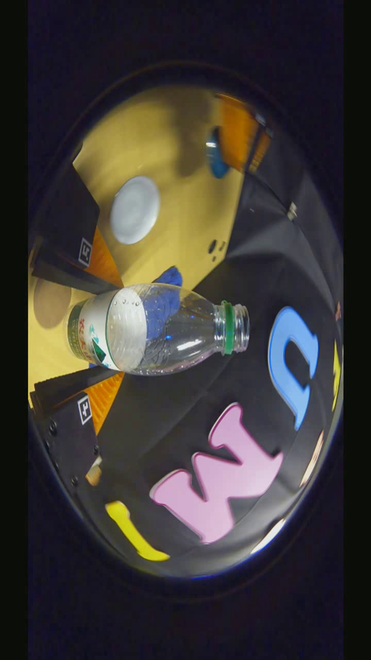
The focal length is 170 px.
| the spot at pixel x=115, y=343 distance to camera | 104 millimeters. |
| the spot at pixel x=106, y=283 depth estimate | 116 millimeters. |
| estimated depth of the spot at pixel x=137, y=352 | 104 millimeters. |
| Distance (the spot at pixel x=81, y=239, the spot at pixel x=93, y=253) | 23 millimeters. |
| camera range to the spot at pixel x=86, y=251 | 76 millimeters. |
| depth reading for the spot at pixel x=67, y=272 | 68 millimeters. |
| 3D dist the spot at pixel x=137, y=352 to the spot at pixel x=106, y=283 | 59 millimeters. |
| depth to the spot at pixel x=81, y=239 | 69 millimeters. |
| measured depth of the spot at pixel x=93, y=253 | 91 millimeters. |
